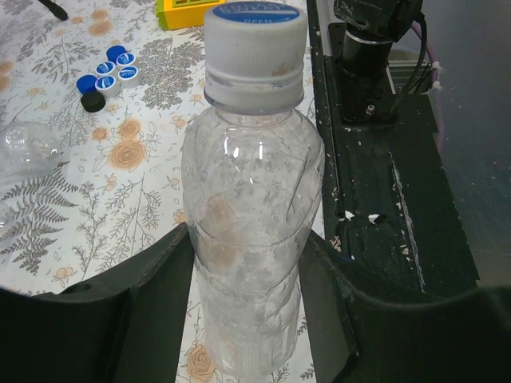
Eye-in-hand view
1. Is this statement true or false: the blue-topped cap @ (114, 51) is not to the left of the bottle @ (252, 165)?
false
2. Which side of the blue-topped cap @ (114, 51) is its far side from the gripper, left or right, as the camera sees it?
left
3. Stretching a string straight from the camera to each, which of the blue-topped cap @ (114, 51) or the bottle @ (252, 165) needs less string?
the bottle
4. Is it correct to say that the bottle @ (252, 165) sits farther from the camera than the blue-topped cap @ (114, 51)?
no
